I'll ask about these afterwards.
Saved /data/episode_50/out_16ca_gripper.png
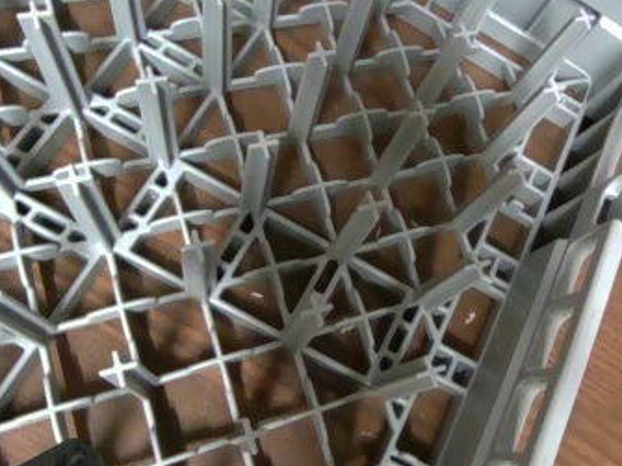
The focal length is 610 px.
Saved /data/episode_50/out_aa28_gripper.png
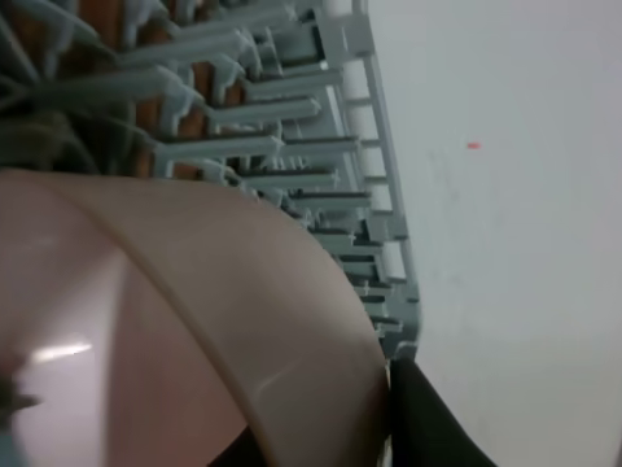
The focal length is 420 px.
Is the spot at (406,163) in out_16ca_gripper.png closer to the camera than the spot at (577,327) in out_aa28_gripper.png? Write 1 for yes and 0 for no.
1
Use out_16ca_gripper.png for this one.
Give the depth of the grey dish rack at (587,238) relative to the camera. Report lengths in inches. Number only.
11.1
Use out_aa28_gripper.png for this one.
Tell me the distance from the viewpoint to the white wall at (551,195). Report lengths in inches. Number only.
15.9
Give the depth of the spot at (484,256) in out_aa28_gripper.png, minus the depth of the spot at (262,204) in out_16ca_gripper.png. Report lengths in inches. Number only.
6.2
